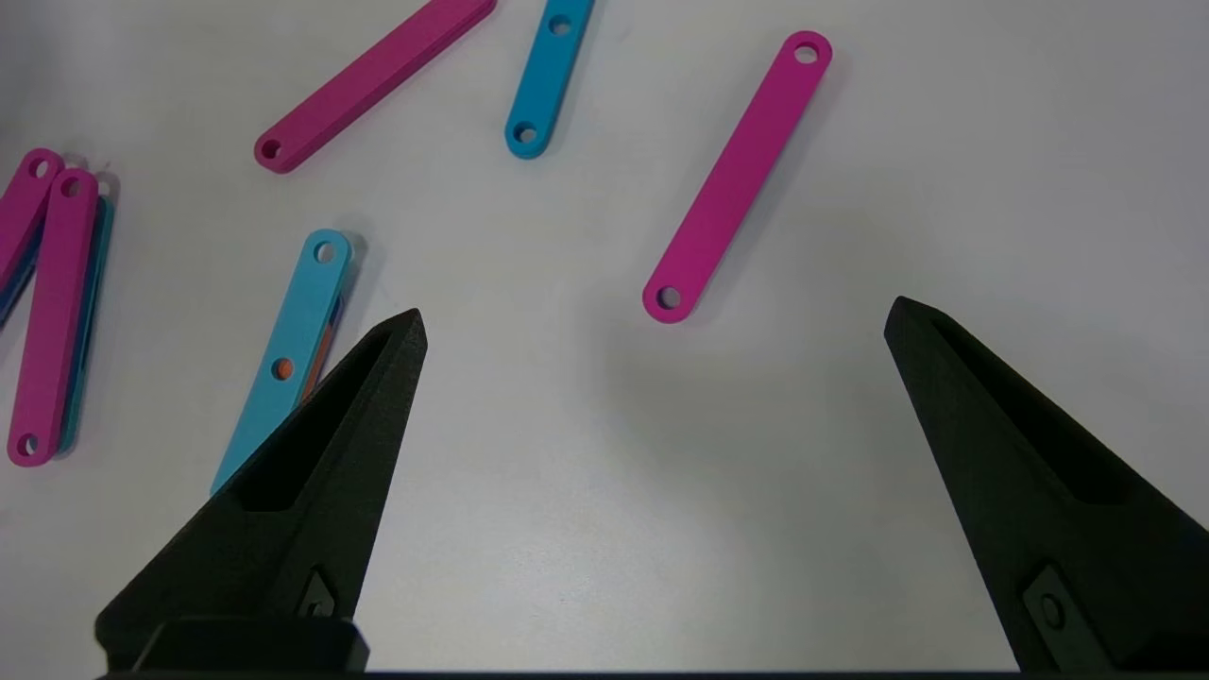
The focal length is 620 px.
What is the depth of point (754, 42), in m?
0.256
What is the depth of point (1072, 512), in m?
0.074
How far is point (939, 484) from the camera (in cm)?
22.2
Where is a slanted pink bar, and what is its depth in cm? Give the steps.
Position in the image: (35, 431)
Edges: (30, 466), (78, 169)
Span in the image = √((78 - 30)² + (466 - 169)²) = 301 px
Actual span ≈ 12.9 cm
Depth = focal length · actual span / span in the image = 620 · 12.9 / 301 = 26.6 cm
